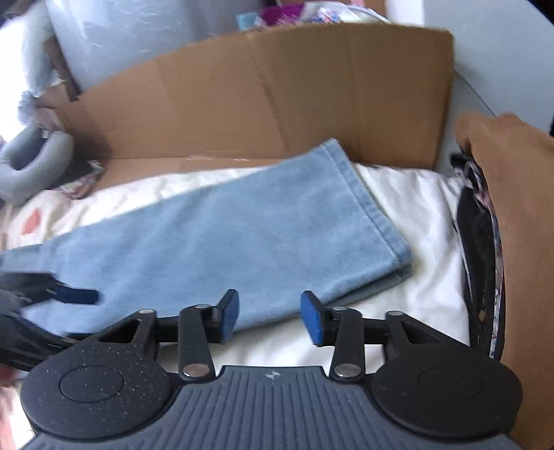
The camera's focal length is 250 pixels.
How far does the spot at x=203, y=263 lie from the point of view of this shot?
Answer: 0.278 meters
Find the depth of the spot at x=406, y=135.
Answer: 0.293 meters
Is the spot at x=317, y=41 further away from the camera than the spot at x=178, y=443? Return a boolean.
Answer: True
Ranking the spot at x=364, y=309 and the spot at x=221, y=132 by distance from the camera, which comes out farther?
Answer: The spot at x=221, y=132
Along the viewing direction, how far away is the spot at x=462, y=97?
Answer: 0.234 meters
